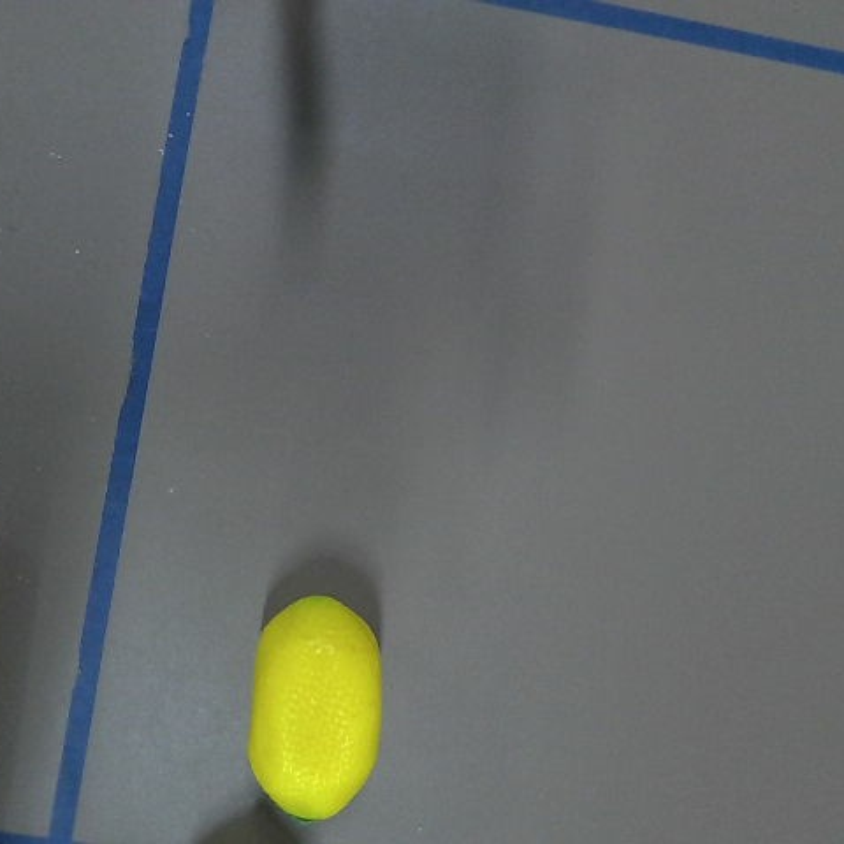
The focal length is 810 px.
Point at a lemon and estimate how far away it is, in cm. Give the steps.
Location: (317, 690)
Edge pixels: (254, 702), (380, 713)
Apparent size = sqrt((380 - 254)^2 + (713 - 702)^2) = 126 px
Real size: about 4.9 cm
Depth = focal length * real size / apparent size = 810 * 4.9 / 126 = 31.5 cm
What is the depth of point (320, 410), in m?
0.351
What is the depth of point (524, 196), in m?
0.356
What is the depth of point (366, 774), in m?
0.314
